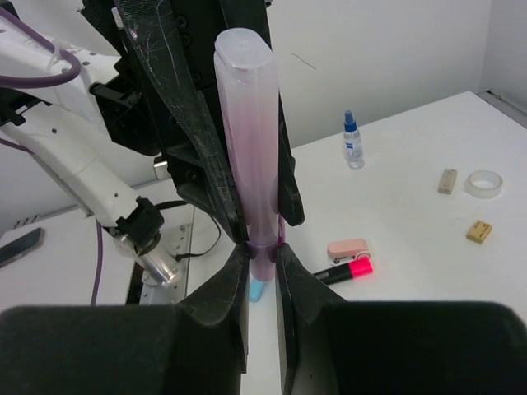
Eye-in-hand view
the pink cap at pixel (361,267) lateral displacement: right: 6 inches
the pink cap at pixel (361,267) observed depth: 19 inches
